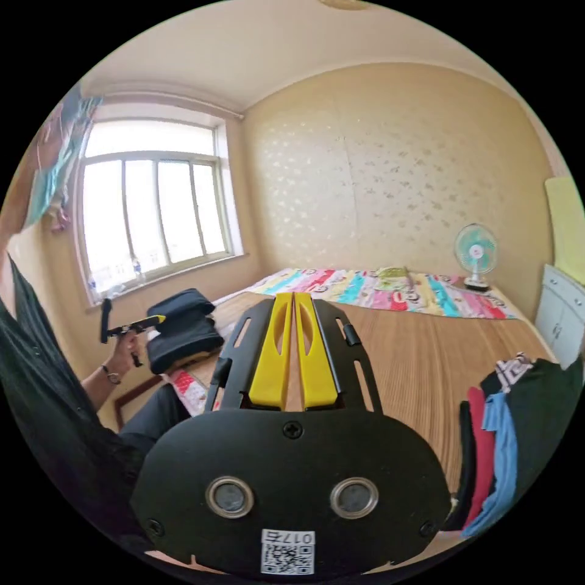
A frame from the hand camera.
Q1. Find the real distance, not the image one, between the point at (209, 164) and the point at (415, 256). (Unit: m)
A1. 2.859m

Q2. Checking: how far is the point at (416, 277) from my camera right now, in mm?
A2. 1286mm

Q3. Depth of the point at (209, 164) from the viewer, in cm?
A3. 183.4cm

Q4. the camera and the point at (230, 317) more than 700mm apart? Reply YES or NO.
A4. YES

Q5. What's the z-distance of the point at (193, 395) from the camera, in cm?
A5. 51.8cm

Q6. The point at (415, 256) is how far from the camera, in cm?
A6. 133.2cm

